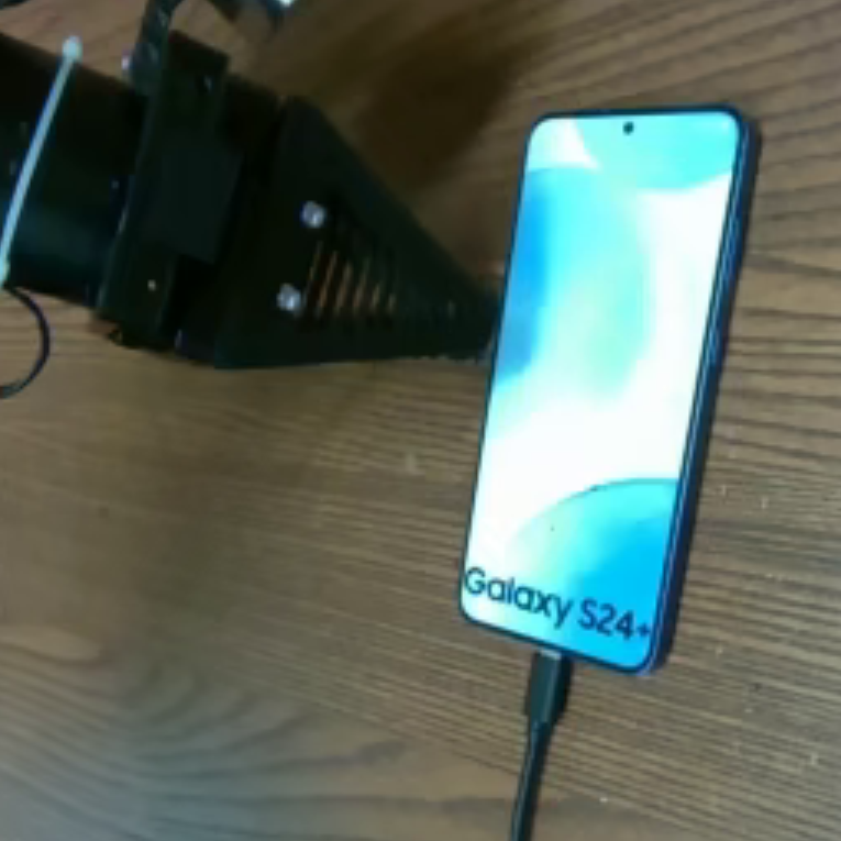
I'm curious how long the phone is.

Approx. 157mm.

